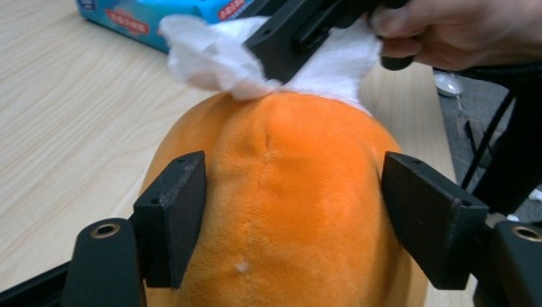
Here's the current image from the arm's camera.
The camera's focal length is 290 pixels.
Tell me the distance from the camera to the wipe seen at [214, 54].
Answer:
0.089 metres
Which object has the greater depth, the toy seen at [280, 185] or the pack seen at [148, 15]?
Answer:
the pack
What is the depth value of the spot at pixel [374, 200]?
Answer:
0.086 metres
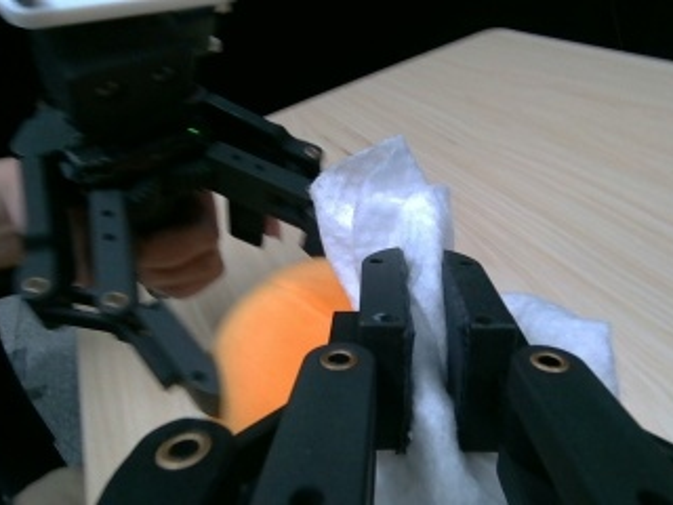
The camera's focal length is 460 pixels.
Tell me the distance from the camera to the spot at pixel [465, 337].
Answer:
0.074 metres
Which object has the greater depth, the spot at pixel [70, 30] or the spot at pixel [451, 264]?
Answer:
the spot at pixel [70, 30]
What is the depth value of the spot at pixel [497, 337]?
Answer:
0.071 metres
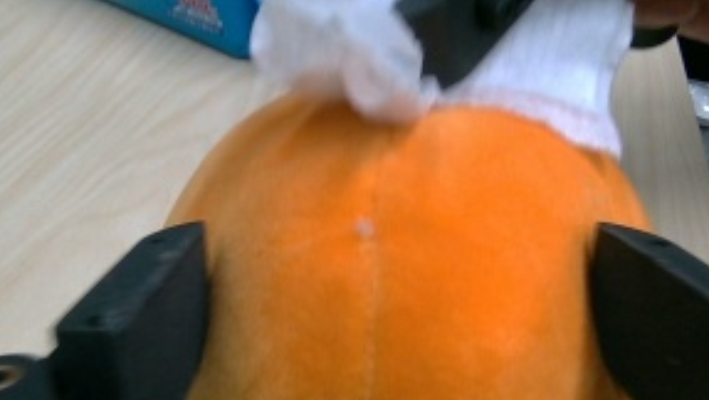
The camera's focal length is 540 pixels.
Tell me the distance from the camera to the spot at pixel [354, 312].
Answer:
0.075 metres
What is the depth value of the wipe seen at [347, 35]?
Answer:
0.089 metres
